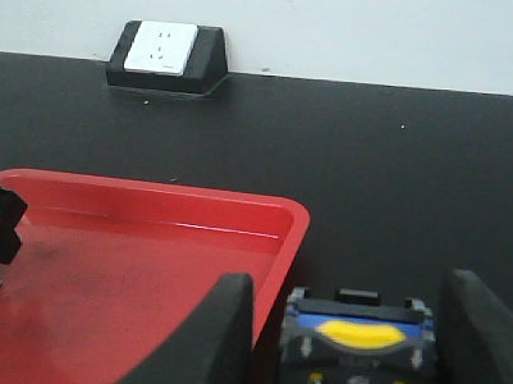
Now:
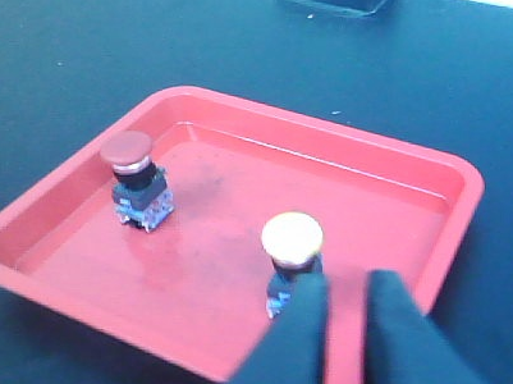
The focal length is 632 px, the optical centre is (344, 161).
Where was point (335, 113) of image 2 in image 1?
[172, 179]
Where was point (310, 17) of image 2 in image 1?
[146, 103]
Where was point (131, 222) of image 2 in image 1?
out of view
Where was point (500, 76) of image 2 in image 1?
[325, 135]
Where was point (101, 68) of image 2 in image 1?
out of view
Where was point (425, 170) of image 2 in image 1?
[257, 216]
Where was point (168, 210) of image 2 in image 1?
out of view
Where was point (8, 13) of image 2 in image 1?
out of view
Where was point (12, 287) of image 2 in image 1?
out of view
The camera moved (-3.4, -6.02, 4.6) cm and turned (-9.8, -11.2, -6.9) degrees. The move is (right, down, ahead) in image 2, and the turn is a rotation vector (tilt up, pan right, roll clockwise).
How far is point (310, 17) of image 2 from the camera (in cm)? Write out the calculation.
Same point in image 1: (146, 103)
Lens distortion: small
Without the rotation = (146, 103) rotated by (9.8, 11.2, 6.9) degrees = (286, -20)
Parallax in y = -20 − 17 = -37 px
Pixels from centre = -20 − 161 = -181 px
Depth = (focal length × move down − pixels from centre × move ahead) ÷ parallax = (632 × (-6.02) − (-181) × 4.6) ÷ (-37) = (-3804.64 − (-832.6)) ÷ (-37) = -2972.04 ÷ (-37) = 80.3 cm
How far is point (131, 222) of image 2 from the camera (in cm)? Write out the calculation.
Same point in image 1: out of view, so can't triangulate
Depth ≈ 51.2 cm
